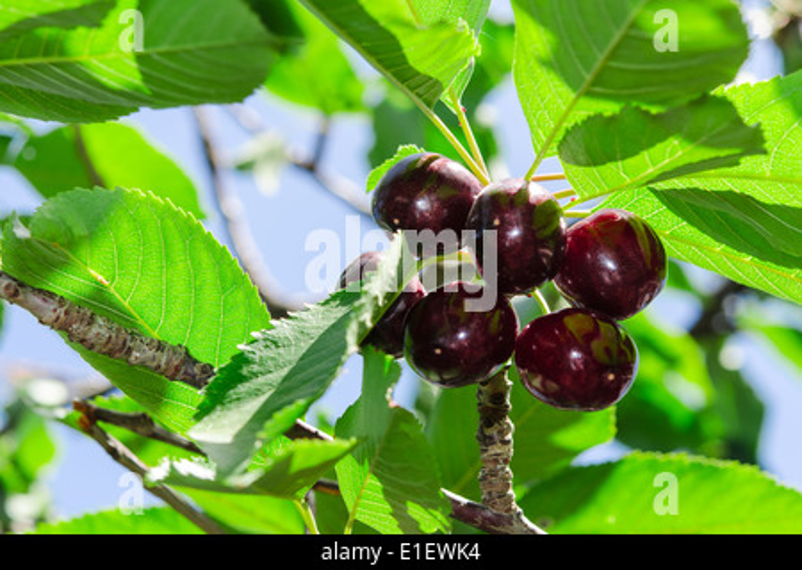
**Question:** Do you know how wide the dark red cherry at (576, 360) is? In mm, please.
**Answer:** 25

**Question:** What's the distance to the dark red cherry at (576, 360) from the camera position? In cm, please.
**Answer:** 25.7

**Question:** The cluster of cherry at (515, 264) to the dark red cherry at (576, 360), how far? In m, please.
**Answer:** 0.023

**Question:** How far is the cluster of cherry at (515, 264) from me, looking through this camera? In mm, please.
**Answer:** 250

